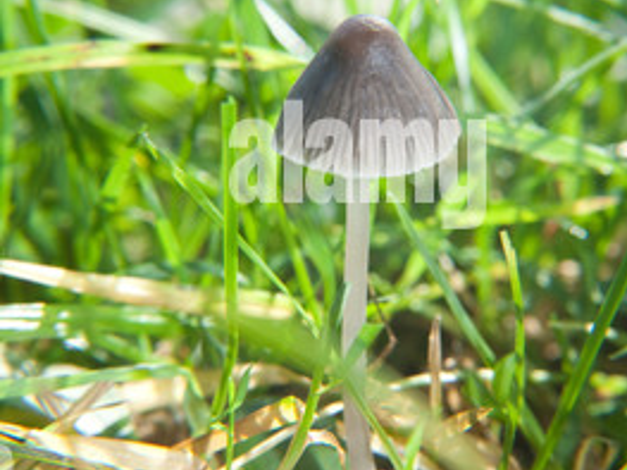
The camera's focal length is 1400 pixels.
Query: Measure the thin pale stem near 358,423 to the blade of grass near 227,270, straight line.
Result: Approximately 2.2 cm
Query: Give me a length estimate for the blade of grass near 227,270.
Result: Approximately 4.2 cm
